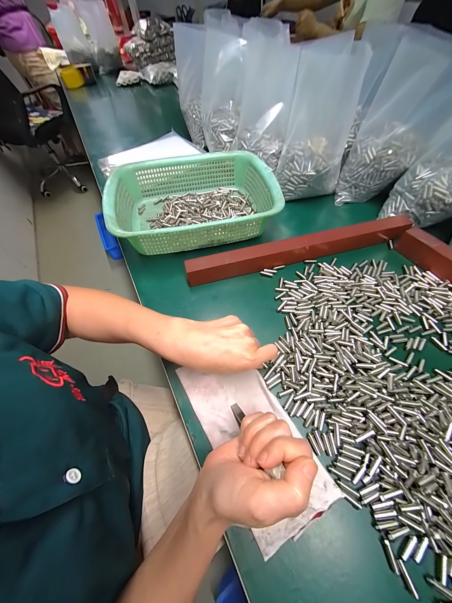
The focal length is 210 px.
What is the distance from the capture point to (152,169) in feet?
1.404

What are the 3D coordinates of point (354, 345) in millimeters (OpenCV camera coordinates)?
(169, 58, 277)

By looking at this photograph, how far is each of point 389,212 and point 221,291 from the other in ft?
1.168

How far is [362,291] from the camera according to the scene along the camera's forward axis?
1.070 feet

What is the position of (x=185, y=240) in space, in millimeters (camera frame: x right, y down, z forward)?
(-69, -104, 356)

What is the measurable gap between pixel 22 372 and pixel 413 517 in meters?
0.364

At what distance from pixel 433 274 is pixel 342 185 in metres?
0.250

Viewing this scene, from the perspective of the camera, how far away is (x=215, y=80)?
19.07 inches

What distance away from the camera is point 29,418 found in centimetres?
15.0

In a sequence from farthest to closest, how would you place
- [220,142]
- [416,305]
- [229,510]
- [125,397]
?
[220,142], [125,397], [416,305], [229,510]

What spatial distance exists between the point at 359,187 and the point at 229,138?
330 millimetres

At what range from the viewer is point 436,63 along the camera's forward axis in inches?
11.34

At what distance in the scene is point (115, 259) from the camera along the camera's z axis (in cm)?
145.7

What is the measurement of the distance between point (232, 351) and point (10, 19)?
8.396ft

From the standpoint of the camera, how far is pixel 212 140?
0.545 m

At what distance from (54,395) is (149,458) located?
0.218 m

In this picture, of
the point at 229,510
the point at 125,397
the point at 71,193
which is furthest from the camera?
the point at 71,193

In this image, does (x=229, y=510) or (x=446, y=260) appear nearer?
(x=229, y=510)

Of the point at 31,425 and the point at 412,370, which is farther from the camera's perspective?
the point at 412,370

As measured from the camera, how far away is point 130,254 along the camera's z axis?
15.70 inches

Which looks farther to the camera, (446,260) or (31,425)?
(446,260)

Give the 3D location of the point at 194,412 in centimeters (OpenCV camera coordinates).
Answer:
(-3.7, 13.1, 24.8)

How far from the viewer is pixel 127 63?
1.181 meters
